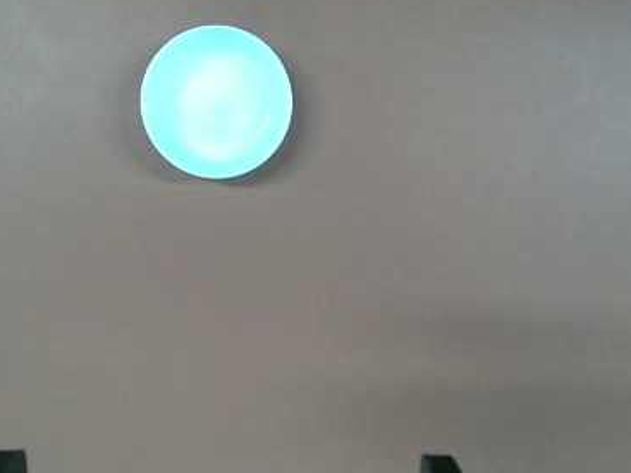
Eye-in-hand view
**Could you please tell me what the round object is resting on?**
It is resting on a plain grey-brown surface.

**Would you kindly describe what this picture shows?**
A light blue bowl sits on an otherwise empty grey-brown surface, with two dark gripper tips just visible at the bottom edge.

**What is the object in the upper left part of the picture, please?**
A light blue bowl

**So how far away from us is the spot at (74, 429) in this picture (cm)?**
59cm

